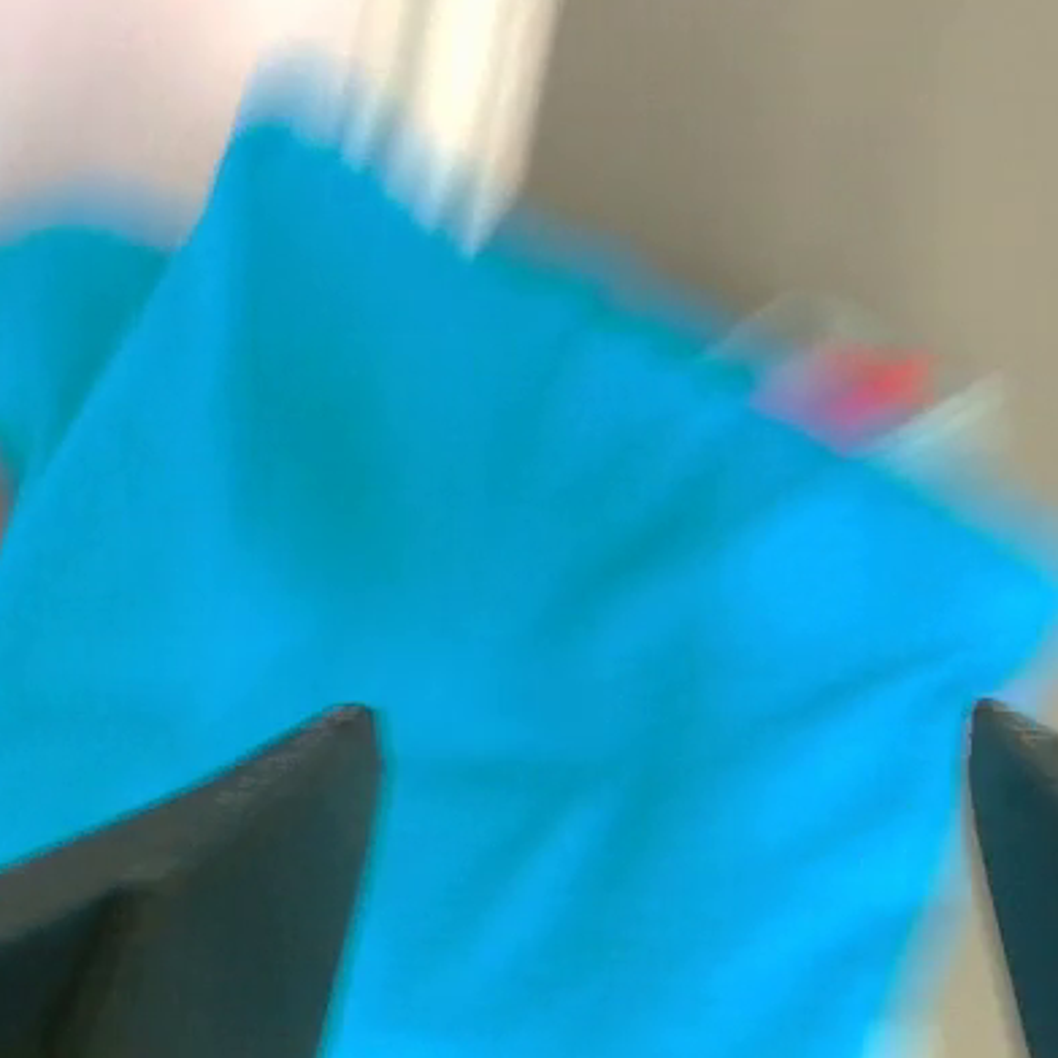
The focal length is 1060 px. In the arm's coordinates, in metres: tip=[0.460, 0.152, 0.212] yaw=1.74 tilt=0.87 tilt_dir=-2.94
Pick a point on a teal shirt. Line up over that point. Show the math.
Teal shirt: pixel (512, 675)
Spot straight below the gripper: (687, 680)
Error right in the image: about -0.037 m
Error up in the image: about 0.001 m
Image right, in the arm's axes = (cos(yaw), sin(yaw)) = (cos(1.74), sin(1.74)) = (-0.168, 0.986)
Image up, in the arm's axes = (-sin(yaw), cos(yaw)) = (-0.986, -0.168)
Move = error right * image right + error up * image up = -0.037 * (-0.168, 0.986) + 0.001 * (-0.986, -0.168) = (0.005, -0.037) m
Goal = tip + move = (0.460, 0.152) + (0.005, -0.037) = (0.465, 0.115) m
Distance to move = sqrt(0.005^2 + (-0.037)^2) = 0.037 m
Lined up already (within 0.02 m)? 0.037 >= 0.02, so no
